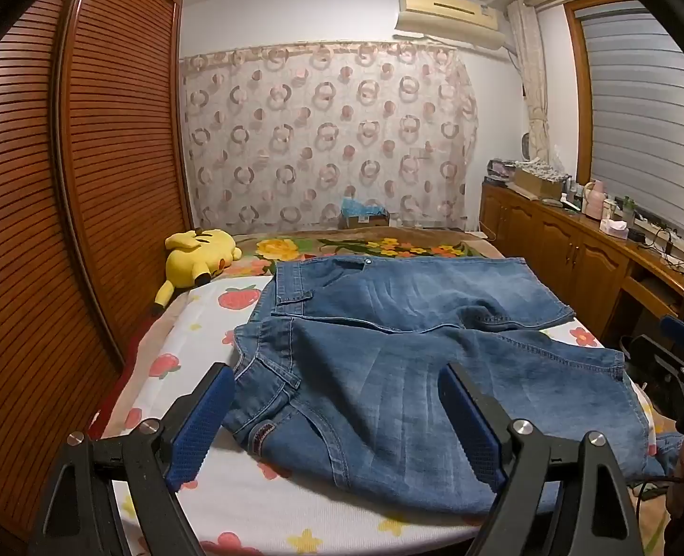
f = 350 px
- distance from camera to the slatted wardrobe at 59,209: 38.3 cm.
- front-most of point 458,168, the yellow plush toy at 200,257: The yellow plush toy at 200,257.
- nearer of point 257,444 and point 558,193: Point 257,444.
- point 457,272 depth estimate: 43.7 cm.
